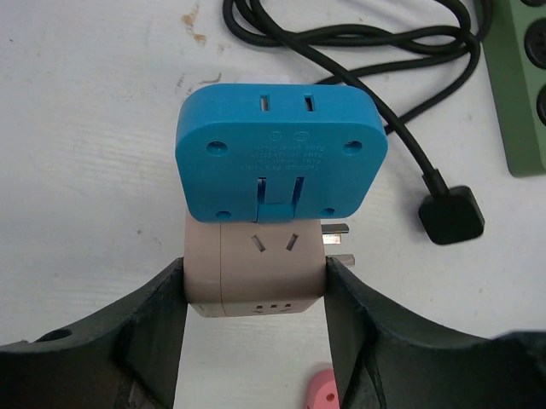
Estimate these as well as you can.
In the OpenGL convention, where the camera looks down the negative z axis, which object has a z value nearer to zero, the beige adapter or the green socket strip?
(A) the beige adapter
(B) the green socket strip
-> (A) the beige adapter
In this photo, which edge of the beige adapter faces toward the green socket strip: right or left?
(A) right
(B) left
-> (A) right
Calling sorted(objects, key=lambda o: o.y) on pixel coordinates with y pointing down, which is last, the pink plug or the beige adapter?
(A) the beige adapter
(B) the pink plug
-> (B) the pink plug
If the pink plug and the beige adapter swapped places, would the pink plug end up closer to the camera than it is now?
(A) yes
(B) no
-> (A) yes
In image pixels, stepping by dx = x of the pink plug minus x of the green socket strip moves you which way, right or left?
(A) right
(B) left
-> (B) left
In standard image coordinates, where y grows downward, which of the beige adapter or the green socket strip has the larger y value?
(A) the beige adapter
(B) the green socket strip
-> (A) the beige adapter
